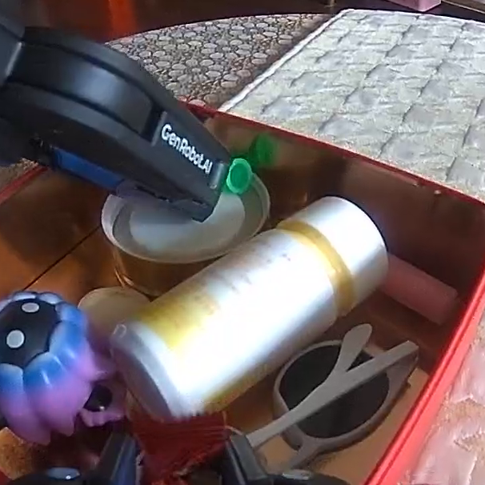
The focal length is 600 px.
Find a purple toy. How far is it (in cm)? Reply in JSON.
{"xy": [29, 364], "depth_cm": 18.9}
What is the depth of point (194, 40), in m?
0.487
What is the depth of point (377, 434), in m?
0.208
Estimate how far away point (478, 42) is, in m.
0.426
